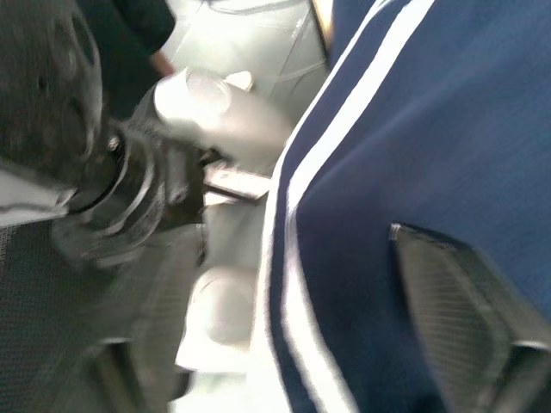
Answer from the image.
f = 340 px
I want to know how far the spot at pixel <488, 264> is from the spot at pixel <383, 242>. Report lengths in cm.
4 centimeters
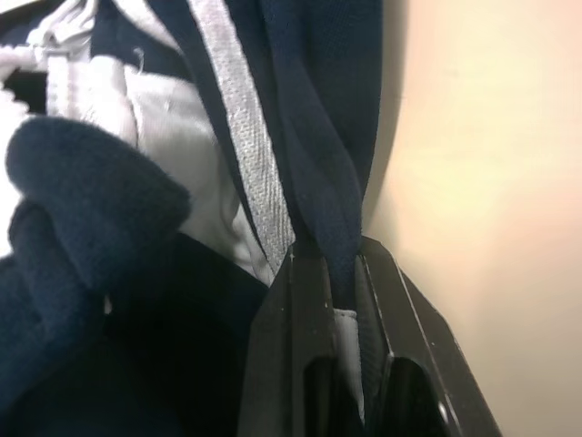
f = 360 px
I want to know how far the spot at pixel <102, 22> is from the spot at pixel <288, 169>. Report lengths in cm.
8 centimeters
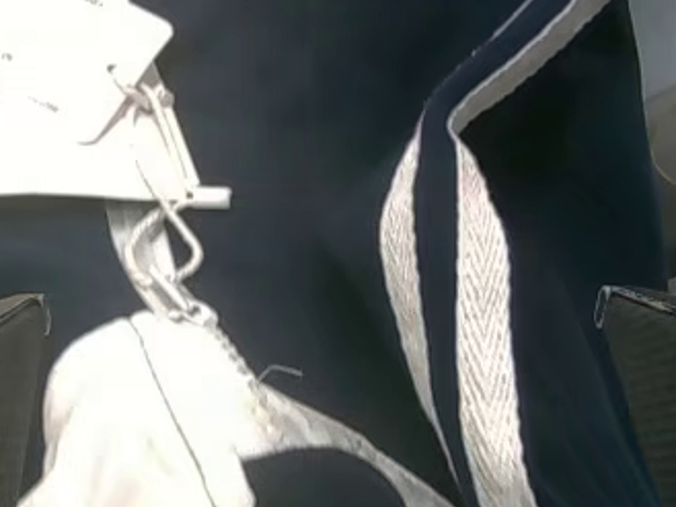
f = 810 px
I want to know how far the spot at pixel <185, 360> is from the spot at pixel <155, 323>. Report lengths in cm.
1 centimeter
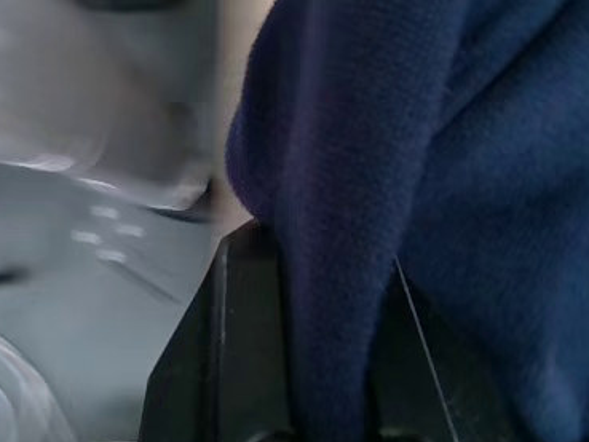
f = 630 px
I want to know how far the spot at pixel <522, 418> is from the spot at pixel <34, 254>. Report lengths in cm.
88 centimeters
